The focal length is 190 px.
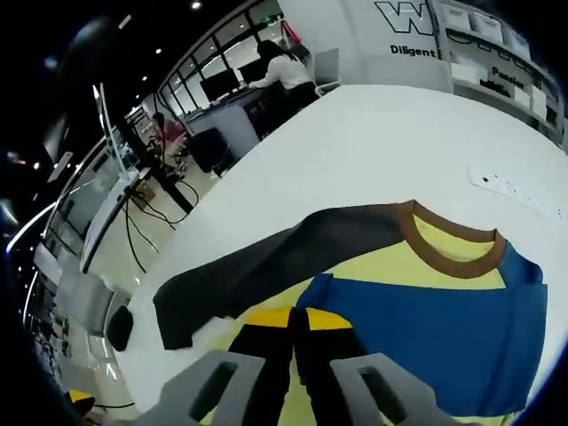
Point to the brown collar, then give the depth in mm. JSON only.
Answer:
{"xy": [443, 248], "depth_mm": 142}

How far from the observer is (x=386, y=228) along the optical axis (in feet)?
0.589

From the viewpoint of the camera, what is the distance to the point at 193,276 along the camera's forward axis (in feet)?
0.663

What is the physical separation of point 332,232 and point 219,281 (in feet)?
0.450

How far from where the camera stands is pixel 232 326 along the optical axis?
16.2 cm

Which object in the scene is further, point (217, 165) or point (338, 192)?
point (217, 165)

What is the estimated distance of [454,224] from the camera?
15.1 centimetres

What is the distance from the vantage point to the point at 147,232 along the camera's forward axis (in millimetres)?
2030

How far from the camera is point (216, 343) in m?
0.156

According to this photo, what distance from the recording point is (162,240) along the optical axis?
1.744 meters

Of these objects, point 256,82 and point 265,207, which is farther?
point 256,82

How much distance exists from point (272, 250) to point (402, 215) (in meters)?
0.147

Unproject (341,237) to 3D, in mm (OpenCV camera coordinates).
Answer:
(48, 16, 191)

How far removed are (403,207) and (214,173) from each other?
2415 millimetres

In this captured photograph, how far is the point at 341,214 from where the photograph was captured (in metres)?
0.207

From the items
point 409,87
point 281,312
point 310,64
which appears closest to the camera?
point 281,312

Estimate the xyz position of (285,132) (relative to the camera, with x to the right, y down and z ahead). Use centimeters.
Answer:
(-2.4, -22.7, 43.7)

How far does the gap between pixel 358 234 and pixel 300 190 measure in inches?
4.64
